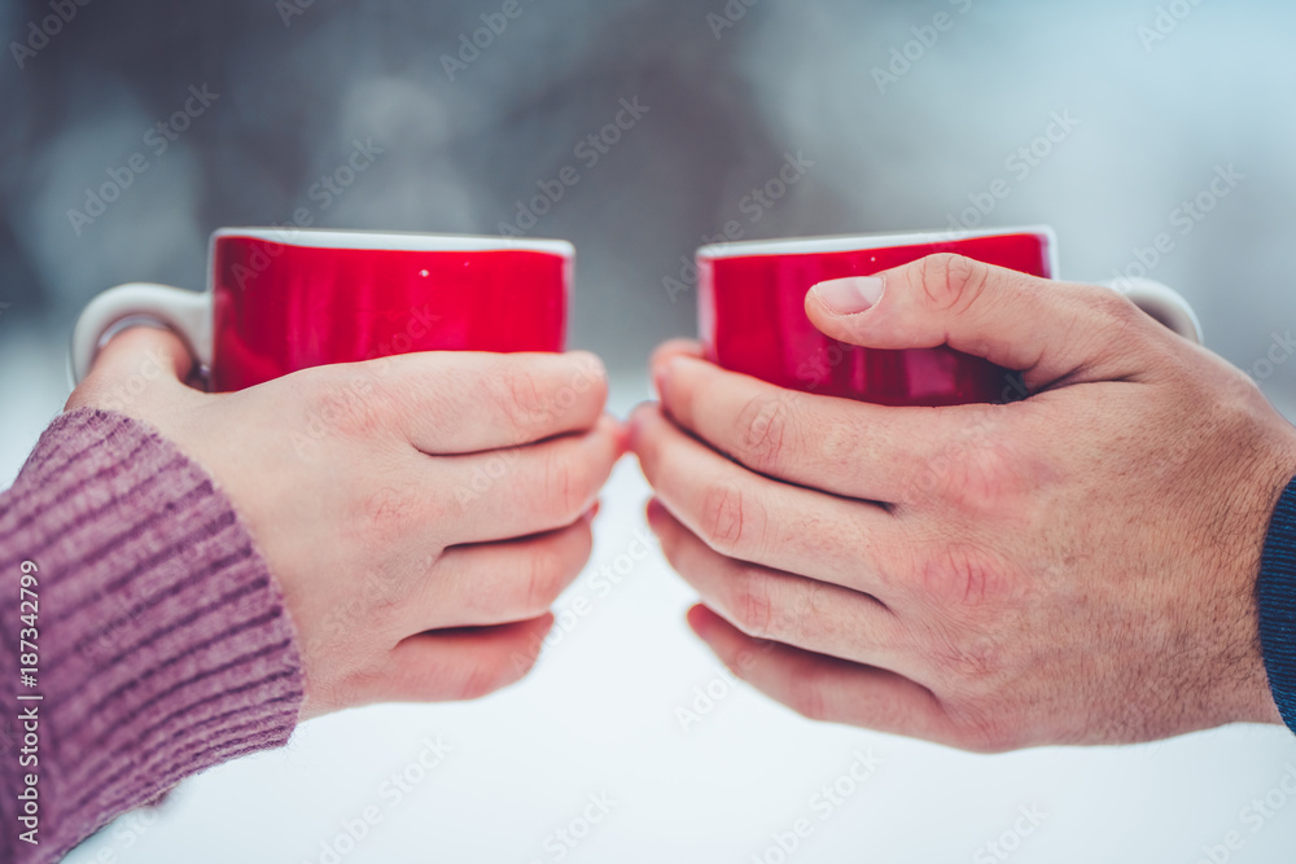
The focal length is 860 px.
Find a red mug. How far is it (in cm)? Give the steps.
Position in the image: (347, 302)
Edges: (79, 321), (569, 283)
Span in pixels = sqrt((569 - 79)**2 + (321 - 283)**2) = 491 px
True span ~ 10.9 cm
Depth = focal length * true span / span in pixels = 860 * 10.9 / 491 = 19.1 cm
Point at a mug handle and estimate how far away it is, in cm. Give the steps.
Position in the image: (141, 311)
Edges: (73, 332), (210, 308)
Span in pixels = sqrt((210 - 73)**2 + (332 - 308)**2) = 139 px
True span ~ 3.4 cm
Depth = focal length * true span / span in pixels = 860 * 3.4 / 139 = 21.0 cm
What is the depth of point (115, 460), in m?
0.162
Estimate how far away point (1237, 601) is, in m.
0.182
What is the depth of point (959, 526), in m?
0.181
